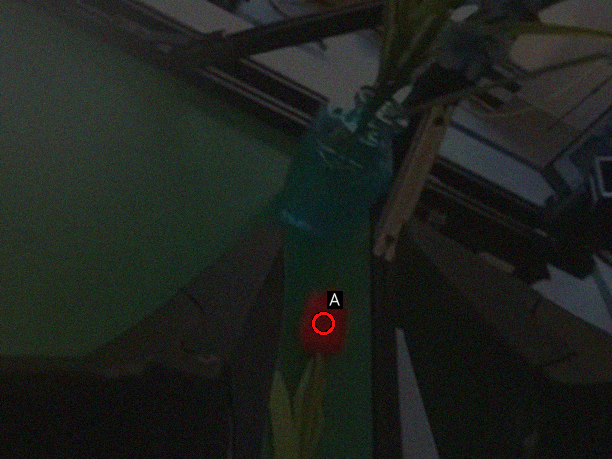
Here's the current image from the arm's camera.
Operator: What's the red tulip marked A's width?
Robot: Looks like 31mm.
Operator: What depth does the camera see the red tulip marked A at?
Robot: The depth is 384mm.
